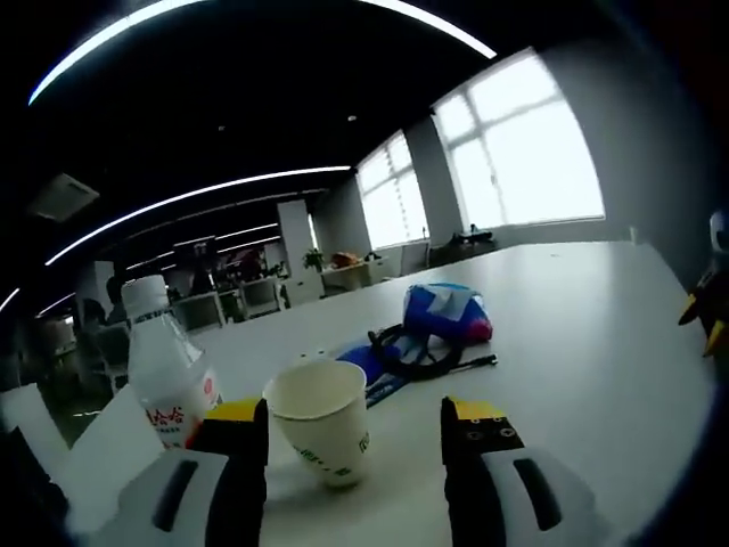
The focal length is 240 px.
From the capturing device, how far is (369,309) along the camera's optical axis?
70.4 centimetres

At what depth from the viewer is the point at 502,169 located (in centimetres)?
200.0

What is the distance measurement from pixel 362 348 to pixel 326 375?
0.18m

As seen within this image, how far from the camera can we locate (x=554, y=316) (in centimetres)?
33.1

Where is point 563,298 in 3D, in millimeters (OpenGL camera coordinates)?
(440, -21, -392)

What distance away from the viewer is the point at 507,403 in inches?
7.36

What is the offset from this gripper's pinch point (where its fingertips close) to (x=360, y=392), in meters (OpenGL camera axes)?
(0.001, -0.014, -0.016)

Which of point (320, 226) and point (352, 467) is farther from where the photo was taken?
point (320, 226)

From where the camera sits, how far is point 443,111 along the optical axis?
247.3 cm

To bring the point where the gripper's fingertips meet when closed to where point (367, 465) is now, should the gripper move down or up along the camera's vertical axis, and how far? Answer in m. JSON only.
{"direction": "down", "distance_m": 0.089}

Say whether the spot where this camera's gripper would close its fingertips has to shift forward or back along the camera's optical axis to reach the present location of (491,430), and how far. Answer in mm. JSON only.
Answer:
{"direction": "back", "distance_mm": 54}

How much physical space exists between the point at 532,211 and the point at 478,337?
225.3 cm

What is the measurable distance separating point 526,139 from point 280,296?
320.0 centimetres

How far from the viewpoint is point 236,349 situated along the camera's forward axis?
1.823 feet

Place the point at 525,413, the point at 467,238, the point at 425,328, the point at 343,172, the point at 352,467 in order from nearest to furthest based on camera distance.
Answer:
1. the point at 352,467
2. the point at 525,413
3. the point at 425,328
4. the point at 467,238
5. the point at 343,172

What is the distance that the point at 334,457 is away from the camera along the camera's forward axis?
0.431 feet

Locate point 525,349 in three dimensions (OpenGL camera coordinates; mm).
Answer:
(227, -84, -271)

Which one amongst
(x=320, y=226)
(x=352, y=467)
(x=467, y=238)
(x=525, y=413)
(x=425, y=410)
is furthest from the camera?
(x=320, y=226)

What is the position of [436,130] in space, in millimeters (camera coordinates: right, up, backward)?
(1036, 2192, -2714)

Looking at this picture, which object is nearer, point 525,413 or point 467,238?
point 525,413

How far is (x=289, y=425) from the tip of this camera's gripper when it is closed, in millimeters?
53

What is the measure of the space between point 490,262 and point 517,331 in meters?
0.86

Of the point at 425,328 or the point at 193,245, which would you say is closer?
the point at 425,328

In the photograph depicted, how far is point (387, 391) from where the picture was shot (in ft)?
0.86

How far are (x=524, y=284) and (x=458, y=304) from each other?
393 millimetres

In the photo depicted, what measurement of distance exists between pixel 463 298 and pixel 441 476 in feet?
0.88

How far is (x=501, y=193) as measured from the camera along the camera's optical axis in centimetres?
212.1
